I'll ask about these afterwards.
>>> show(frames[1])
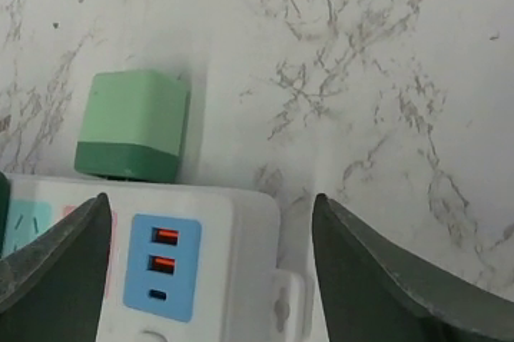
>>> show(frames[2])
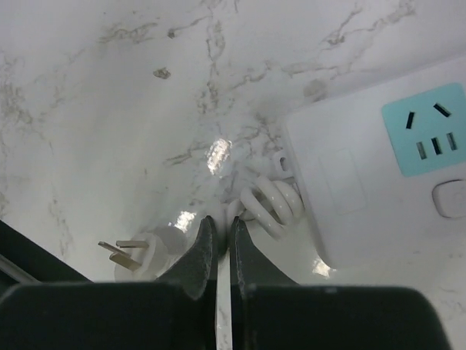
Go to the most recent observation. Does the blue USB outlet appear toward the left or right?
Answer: Right
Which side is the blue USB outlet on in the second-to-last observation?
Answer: Left
